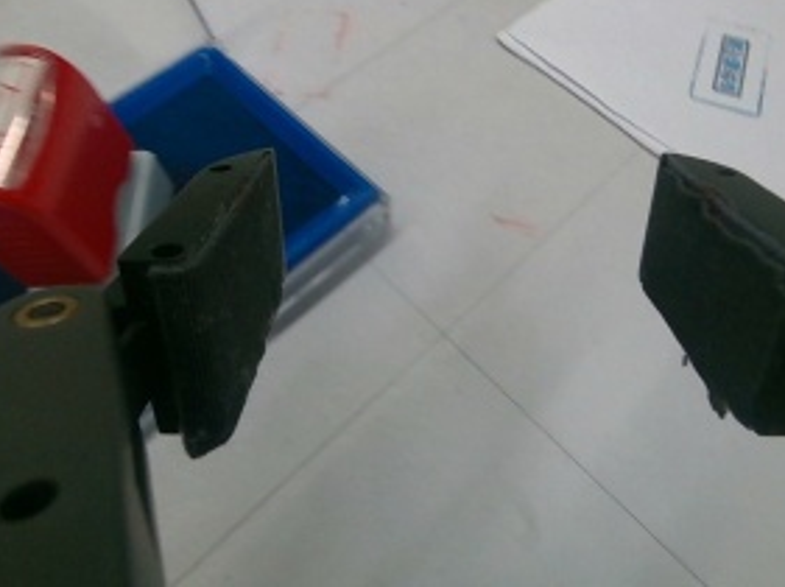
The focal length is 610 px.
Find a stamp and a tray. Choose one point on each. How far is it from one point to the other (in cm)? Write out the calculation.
Stamp: at (26, 169), depth: about 12.3 cm
Tray: at (350, 197), depth: about 17.1 cm
Difference across the image: about 6.1 cm
Depth difference = 17.1 - 12.3 = 4.8 cm
Total distance = sqrt(difference across the image^2 + depth difference^2) = sqrt(6.1^2 + 4.8^2) = 7.8 cm
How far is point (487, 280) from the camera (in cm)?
17.7
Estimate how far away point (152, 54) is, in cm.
22.0
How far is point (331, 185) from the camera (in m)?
0.174
